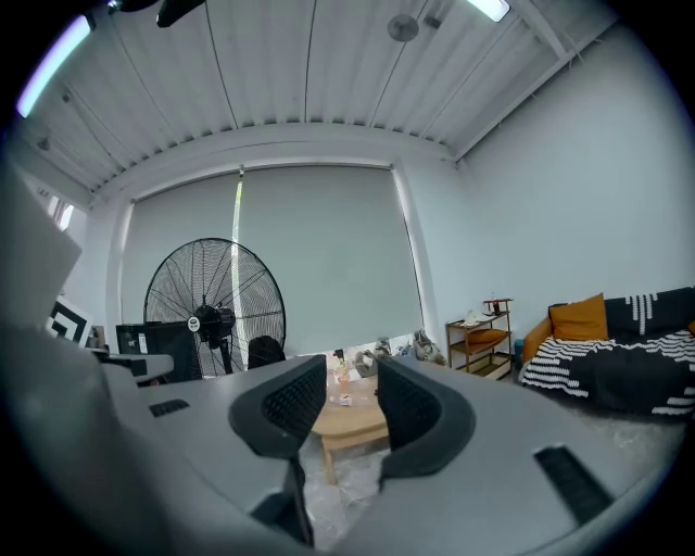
**I want the one farther from the camera, the table seen at (350,422) or point (481,194). Answer in a sentence.**
Out of the table seen at (350,422) and point (481,194), the one further from the camera is point (481,194).

**Is the distance from the camera to point (451,285) smaller than the distance from the camera to point (381,166)?**
Yes.

**How far from the camera would you say point (444,350) is in meters? A rough figure will do. Answer in a sentence.**
Judging by eye, point (444,350) is 1.3 m from the camera.

**I need the actual distance from point (433,315) to the table seen at (350,422), not the on-screen one. Answer in meters. A rough figure will do. Answer in a sentence.**
Measured point to point, point (433,315) and the table seen at (350,422) are 1.2 m apart.

**How far off is point (256,230) from whoever took this picture in meters? A rough figure will do. Tell me briefly.**
From the lens, point (256,230) is about 1.3 m away.

**the depth at point (379,312) in meters? A rough figure will do. Tell me briefly.**
The camera sees point (379,312) at a depth of 1.5 m.

